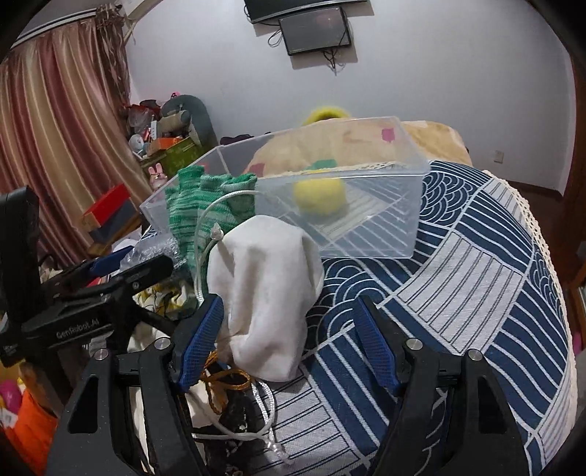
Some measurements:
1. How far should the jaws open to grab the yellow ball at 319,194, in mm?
Maybe 32 mm.
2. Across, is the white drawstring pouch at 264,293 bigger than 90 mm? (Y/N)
N
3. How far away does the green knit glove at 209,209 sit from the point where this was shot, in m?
Looks like 0.127 m.
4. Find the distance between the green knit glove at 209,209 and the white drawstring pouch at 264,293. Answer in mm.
They're about 60 mm apart.
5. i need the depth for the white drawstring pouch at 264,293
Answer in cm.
Looks like 10.5 cm.
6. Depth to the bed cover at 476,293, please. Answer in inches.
About 4.1 in.
